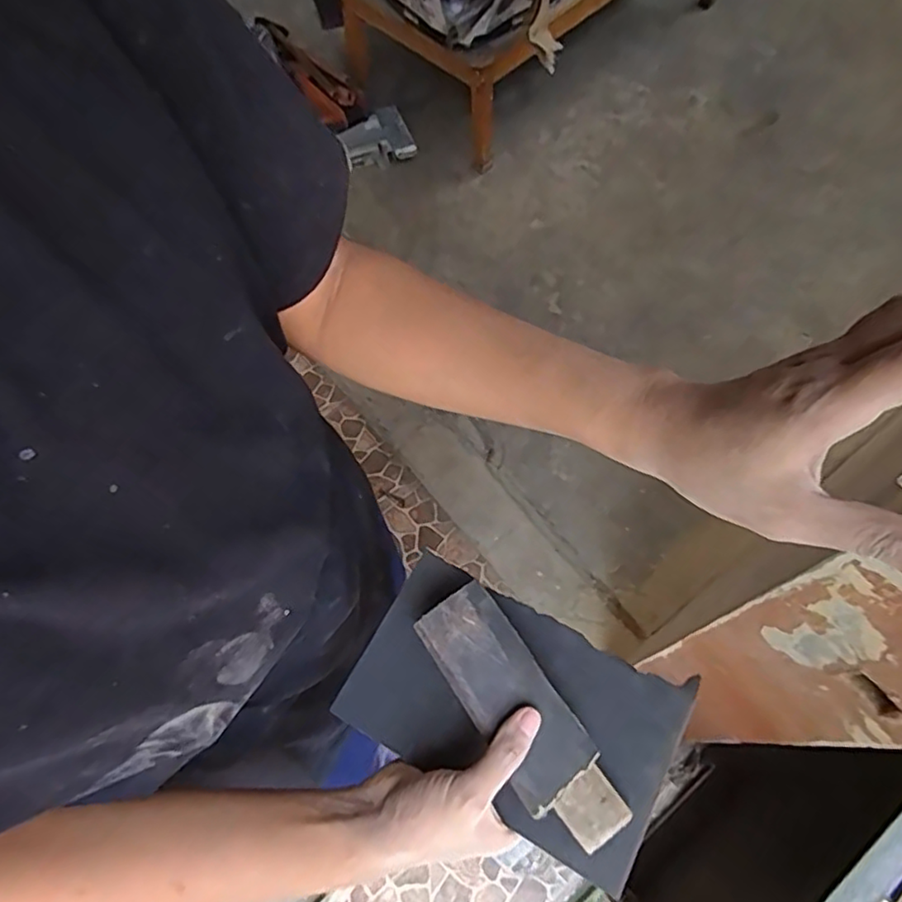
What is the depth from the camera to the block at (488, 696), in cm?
42.3
